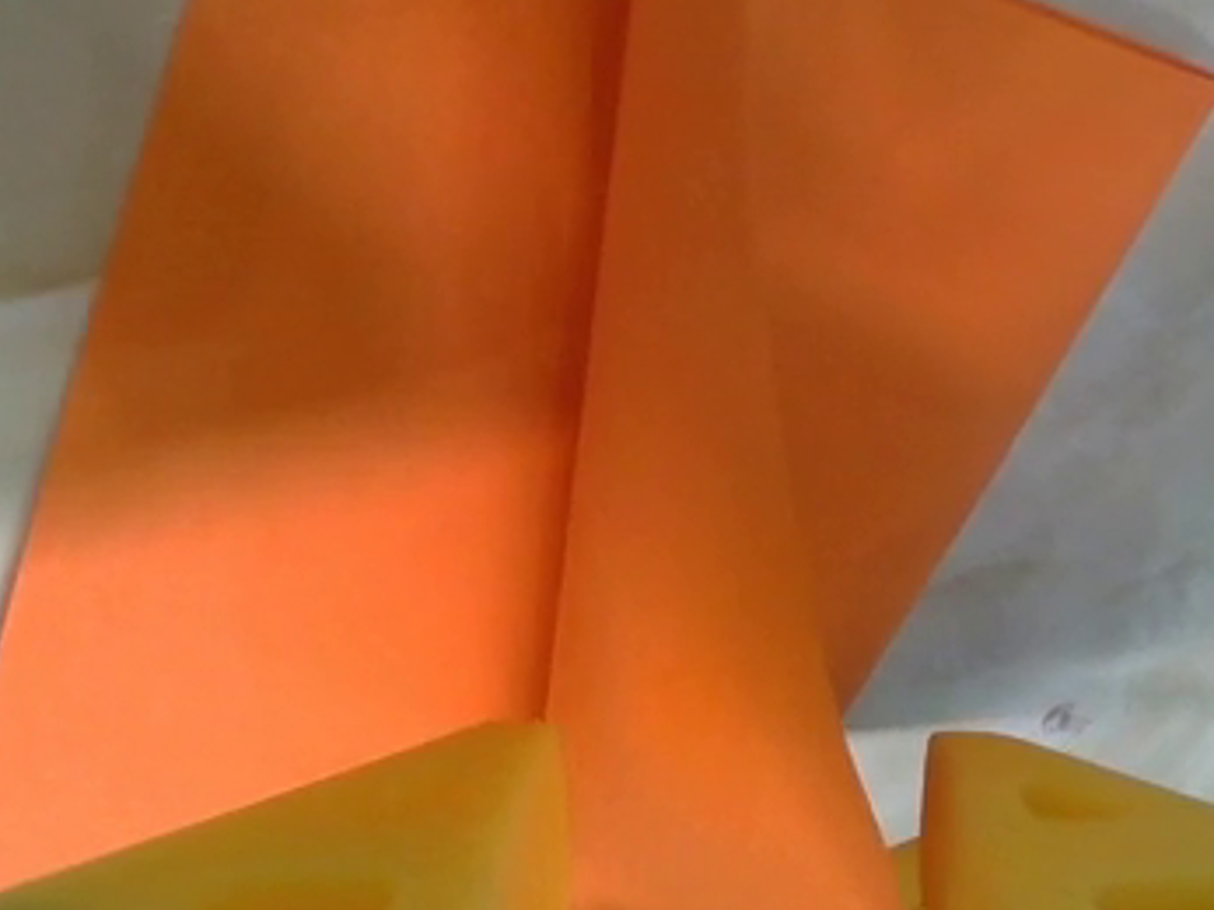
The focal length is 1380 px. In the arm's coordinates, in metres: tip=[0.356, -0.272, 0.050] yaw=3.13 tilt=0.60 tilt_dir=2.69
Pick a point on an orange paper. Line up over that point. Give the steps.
Orange paper: at (613, 250)
Going straight down, the gripper lands at: (647, 640)
Offset right in the image ≈ 0.007 m (as if seen from straight overhead; perspective puts the point's pixel left of the landing spot)
Offset up in the image ≈ 0.026 m
Image right, in the arm's axes = (cos(yaw), sin(yaw)) = (cos(3.13), sin(3.13)) = (-1.000, 0.012)
Image up, in the arm's axes = (-sin(yaw), cos(yaw)) = (-0.012, -1.000)
Move = offset right · image right + offset up · image up = 0.007 · (-1.000, 0.012) + 0.026 · (-0.012, -1.000) = (-0.007, -0.026) m
New position = tip + move = (0.356, -0.272) + (-0.007, -0.026) = (0.349, -0.298) m
Distance to move = √((-0.007)² + (-0.026)²) = 0.027 m
Already lined up (within 0.02 m)? 0.027 ≥ 0.02, so no
